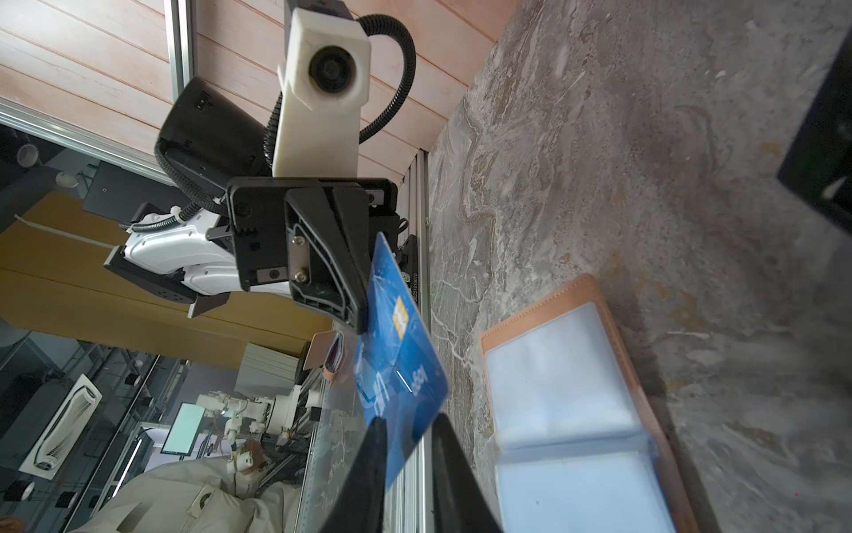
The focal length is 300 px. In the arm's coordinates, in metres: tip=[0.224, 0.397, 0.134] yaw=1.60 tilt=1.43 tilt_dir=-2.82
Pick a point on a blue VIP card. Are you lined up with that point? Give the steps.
Blue VIP card: pixel (400, 378)
Going straight down, the gripper lands at: (406, 432)
Offset right in the image: about 0.009 m (as if seen from straight overhead; perspective puts the point's pixel left of the landing spot)
Offset up in the image: about 0.012 m
Image right, in the arm's axes = (cos(yaw), sin(yaw)) = (cos(1.60), sin(1.60)) = (-0.029, 1.000)
Image up, in the arm's axes = (-sin(yaw), cos(yaw)) = (-1.000, -0.029)
Move = offset right * image right + offset up * image up = 0.009 * (-0.029, 1.000) + 0.012 * (-1.000, -0.029) = (-0.012, 0.009) m
Goal = tip + move = (0.224, 0.397) + (-0.012, 0.009) = (0.212, 0.406) m
Distance to move = sqrt((-0.012)^2 + 0.009^2) = 0.015 m
Lined up (within 0.02 m)? 0.015 < 0.02, so yes
